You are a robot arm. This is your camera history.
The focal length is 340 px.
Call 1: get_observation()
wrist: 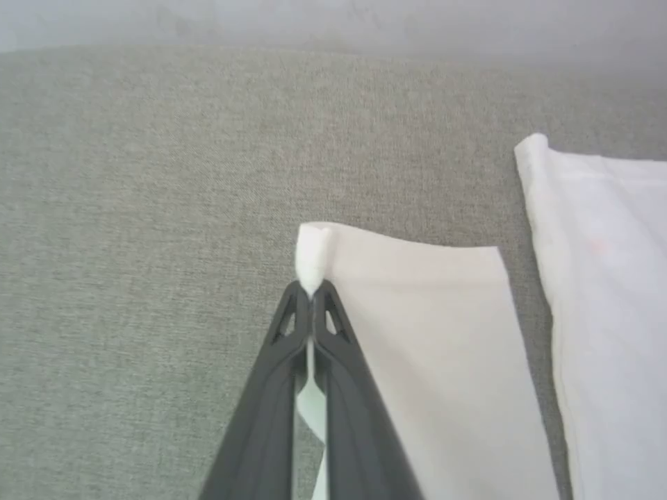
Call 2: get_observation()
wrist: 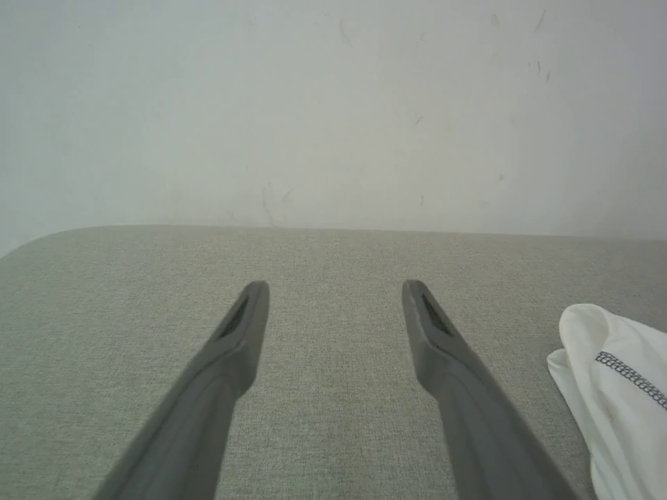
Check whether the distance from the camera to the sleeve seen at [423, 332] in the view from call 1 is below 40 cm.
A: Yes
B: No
A
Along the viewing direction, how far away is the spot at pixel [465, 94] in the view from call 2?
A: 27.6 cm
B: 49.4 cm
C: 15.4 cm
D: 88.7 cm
B
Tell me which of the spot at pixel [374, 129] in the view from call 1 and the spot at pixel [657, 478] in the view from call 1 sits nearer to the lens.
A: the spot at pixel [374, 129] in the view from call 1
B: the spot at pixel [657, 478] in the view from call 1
B
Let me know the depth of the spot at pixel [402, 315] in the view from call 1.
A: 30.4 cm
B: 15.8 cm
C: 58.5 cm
B
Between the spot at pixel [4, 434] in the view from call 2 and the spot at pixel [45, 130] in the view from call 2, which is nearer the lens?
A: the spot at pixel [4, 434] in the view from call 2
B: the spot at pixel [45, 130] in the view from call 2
A
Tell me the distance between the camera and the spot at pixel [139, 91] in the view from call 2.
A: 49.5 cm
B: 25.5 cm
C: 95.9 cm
A
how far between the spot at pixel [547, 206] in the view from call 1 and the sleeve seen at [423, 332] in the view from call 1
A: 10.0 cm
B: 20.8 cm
A
